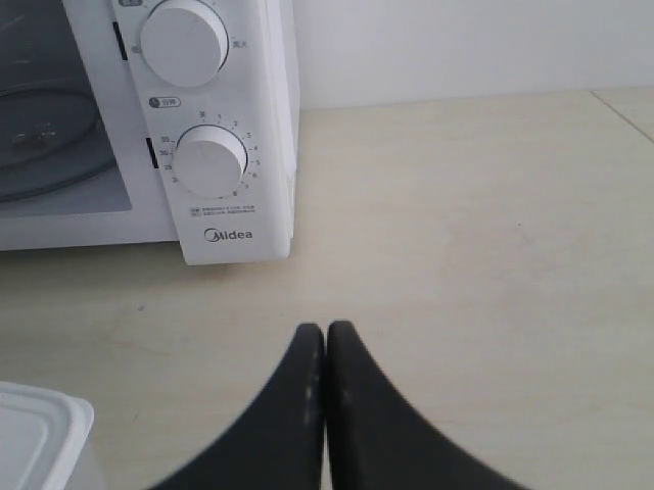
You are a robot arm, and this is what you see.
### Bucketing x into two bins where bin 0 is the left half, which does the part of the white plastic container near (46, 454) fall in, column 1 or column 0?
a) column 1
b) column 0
b) column 0

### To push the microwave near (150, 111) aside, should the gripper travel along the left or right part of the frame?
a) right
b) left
b) left

